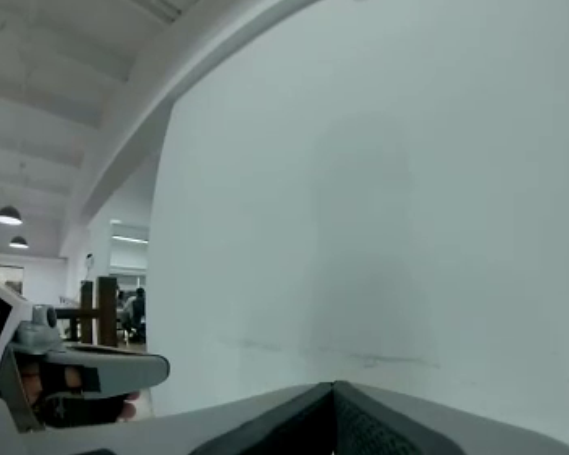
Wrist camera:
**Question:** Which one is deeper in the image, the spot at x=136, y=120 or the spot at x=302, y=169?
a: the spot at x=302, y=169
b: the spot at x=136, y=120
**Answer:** b

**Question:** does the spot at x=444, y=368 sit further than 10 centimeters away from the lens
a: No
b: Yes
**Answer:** b

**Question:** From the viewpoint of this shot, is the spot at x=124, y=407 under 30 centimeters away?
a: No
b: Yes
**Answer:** b

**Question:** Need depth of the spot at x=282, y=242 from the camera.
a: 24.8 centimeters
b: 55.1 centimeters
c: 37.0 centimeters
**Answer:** b

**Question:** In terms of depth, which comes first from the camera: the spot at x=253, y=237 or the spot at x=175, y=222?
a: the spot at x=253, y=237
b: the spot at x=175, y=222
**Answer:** a

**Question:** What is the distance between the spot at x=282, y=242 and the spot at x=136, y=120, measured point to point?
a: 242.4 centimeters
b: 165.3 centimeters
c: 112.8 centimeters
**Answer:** b

